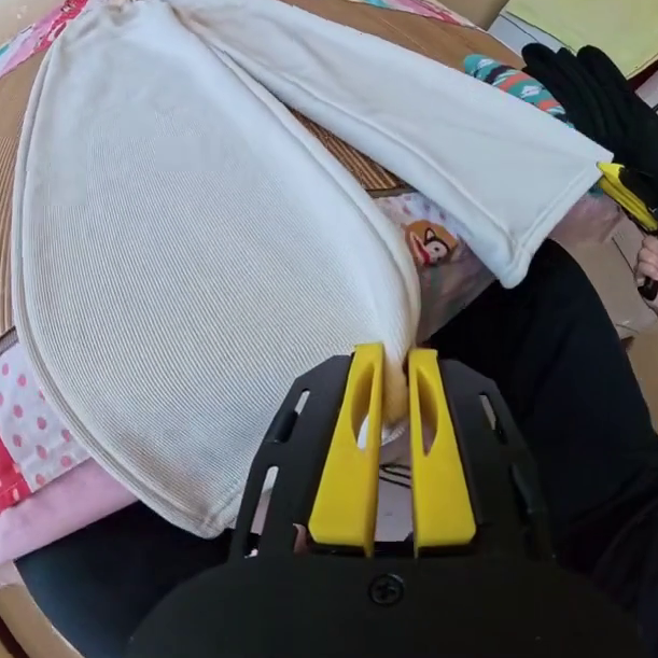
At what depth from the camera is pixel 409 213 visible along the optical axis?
0.27 meters

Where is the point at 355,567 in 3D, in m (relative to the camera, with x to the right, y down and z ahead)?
(0.003, 0.044, 0.046)

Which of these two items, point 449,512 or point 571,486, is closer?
point 449,512

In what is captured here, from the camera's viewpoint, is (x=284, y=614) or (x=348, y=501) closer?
(x=284, y=614)

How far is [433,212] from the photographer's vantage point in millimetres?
276

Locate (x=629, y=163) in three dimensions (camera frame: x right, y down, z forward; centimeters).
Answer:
(53.6, -34.1, 33.5)

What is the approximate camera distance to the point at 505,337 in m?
0.37

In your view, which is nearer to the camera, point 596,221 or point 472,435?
point 472,435

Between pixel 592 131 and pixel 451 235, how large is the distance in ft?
1.41

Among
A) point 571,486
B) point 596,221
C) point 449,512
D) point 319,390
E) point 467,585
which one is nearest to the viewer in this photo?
point 467,585

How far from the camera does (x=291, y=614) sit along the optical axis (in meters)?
0.04

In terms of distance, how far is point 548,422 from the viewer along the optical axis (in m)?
0.28

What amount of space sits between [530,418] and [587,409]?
73 mm

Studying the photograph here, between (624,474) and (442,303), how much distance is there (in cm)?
29.8

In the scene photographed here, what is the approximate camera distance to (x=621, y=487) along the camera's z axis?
19.2 centimetres

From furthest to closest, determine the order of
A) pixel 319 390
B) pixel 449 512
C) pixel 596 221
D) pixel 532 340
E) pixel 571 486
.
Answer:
1. pixel 596 221
2. pixel 532 340
3. pixel 571 486
4. pixel 319 390
5. pixel 449 512

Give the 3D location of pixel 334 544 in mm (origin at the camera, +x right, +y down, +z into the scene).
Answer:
(-1, 48, 58)

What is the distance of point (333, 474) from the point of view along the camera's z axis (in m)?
0.07

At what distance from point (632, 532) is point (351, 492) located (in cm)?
32.9

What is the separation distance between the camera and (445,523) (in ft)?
0.19

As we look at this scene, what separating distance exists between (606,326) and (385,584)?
1.438 ft

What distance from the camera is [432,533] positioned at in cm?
5.5

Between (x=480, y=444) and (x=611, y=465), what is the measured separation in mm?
320
